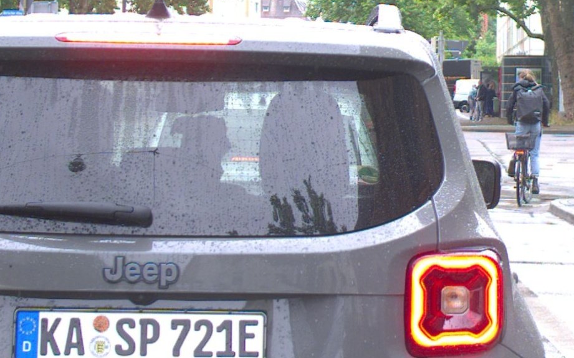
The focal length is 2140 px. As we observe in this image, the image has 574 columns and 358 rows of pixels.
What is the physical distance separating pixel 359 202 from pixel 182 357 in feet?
1.60

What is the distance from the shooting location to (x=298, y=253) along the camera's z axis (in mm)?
4374

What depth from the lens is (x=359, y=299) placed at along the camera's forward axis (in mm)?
4393

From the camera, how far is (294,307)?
4365 millimetres

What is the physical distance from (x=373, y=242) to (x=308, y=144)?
0.25 metres

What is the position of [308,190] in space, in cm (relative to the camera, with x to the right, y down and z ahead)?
(5, 3, 457)

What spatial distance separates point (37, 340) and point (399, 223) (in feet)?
2.57

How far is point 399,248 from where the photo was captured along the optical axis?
4459 mm

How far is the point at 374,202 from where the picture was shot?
443cm

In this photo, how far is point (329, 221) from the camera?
4.35 metres

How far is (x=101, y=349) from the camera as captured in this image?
14.5 feet

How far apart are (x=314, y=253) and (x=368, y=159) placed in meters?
0.25

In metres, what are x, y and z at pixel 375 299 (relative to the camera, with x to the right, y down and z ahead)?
(0.18, 0.25, 4.41)

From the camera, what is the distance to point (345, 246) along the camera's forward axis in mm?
4355

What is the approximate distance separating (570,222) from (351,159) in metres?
19.7

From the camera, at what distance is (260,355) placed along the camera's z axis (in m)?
4.41

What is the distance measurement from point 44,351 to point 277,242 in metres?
0.52

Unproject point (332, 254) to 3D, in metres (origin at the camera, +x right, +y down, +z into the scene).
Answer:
(0.09, 0.15, 4.40)
